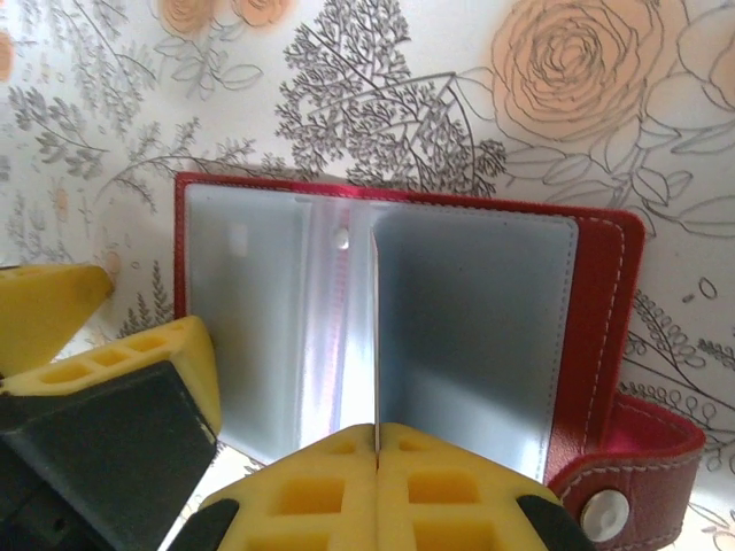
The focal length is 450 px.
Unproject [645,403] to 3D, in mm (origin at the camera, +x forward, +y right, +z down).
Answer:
(100, 62, 29)

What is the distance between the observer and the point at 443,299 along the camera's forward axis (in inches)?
4.36

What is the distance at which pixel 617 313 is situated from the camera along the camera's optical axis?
0.305 ft

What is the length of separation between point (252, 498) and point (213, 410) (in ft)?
0.273

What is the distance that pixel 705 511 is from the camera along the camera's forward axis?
0.096 metres

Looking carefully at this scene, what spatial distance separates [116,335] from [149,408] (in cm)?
12.5

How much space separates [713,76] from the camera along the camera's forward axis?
8.9 cm

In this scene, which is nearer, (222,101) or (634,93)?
(634,93)

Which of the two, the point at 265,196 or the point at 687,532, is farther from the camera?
the point at 265,196

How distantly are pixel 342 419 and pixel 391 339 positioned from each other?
0.120ft

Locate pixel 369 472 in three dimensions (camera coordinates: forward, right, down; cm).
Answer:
(7.0, 0.0, 3.1)

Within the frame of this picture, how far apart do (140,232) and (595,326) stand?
0.188 metres

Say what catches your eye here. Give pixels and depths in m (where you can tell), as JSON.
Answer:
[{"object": "thin pale sheet", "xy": [374, 333], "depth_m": 0.123}, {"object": "round metal snap", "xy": [605, 513]}]

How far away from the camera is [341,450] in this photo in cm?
8.0

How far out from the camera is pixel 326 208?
13.3cm

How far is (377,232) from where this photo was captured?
121 millimetres

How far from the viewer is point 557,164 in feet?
0.348
